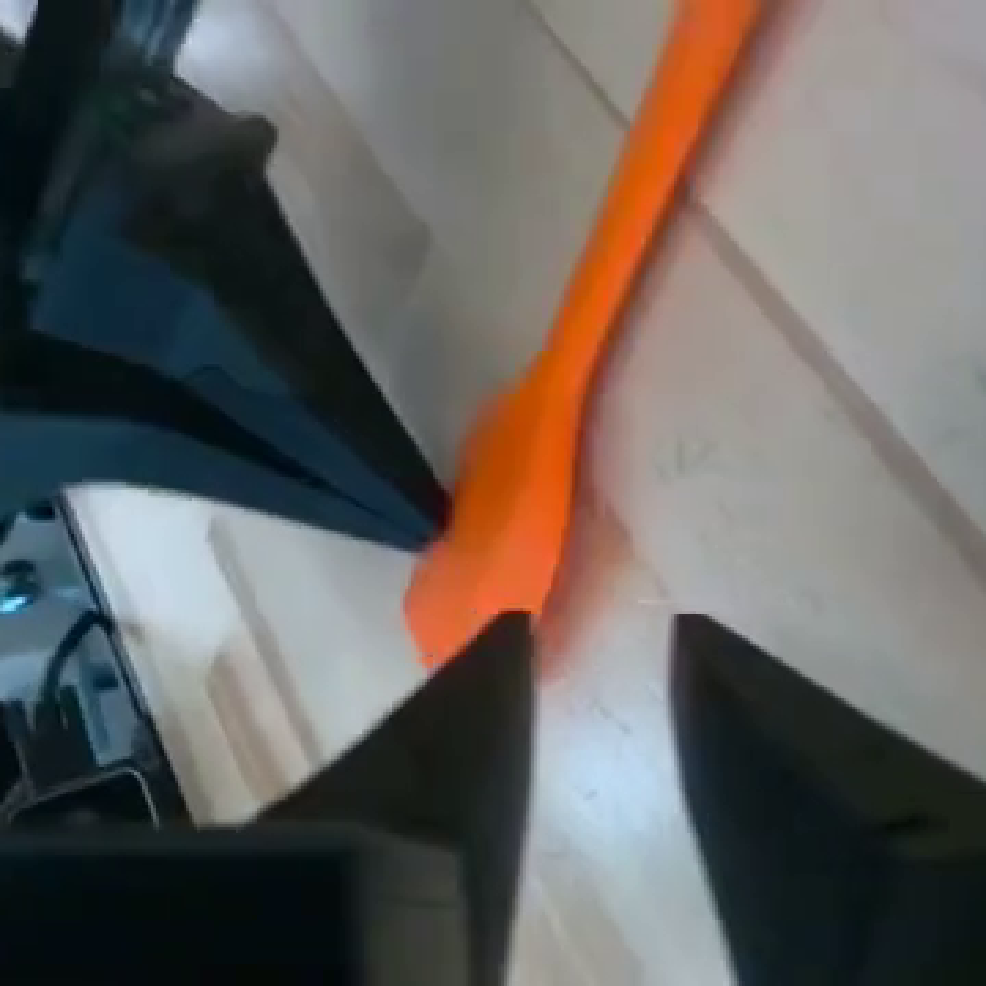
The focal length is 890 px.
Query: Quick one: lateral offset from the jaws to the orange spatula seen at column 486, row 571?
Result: 0.017 m to the left
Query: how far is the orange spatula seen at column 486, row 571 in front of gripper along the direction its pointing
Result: 0.042 m
